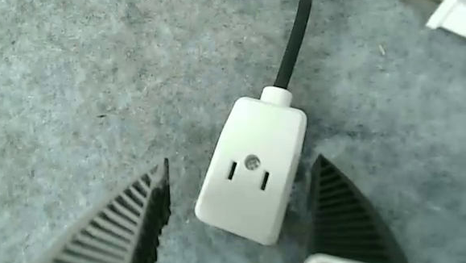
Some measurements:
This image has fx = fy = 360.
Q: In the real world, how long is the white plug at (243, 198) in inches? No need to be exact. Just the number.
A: 2
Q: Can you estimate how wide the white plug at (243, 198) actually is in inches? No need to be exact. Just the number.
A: 1
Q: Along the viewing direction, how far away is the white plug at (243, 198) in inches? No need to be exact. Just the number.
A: 5
